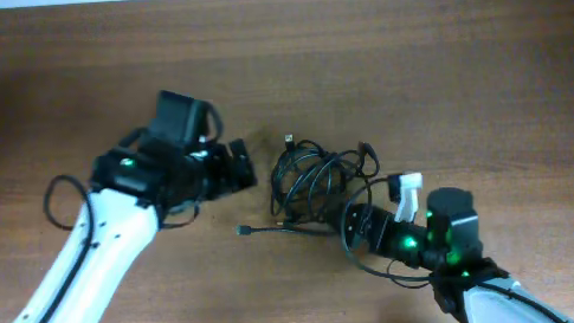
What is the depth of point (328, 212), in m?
0.814
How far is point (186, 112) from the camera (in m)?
0.576
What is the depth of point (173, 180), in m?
0.534
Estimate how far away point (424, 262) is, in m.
0.746
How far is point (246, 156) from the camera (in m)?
0.703
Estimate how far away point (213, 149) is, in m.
0.693
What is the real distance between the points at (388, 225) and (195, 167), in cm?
29.4
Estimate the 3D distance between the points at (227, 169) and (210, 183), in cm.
2.9
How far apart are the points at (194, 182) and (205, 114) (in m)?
0.083
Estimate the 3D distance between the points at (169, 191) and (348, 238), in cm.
32.7
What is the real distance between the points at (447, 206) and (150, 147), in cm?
37.6
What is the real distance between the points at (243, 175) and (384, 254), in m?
0.241
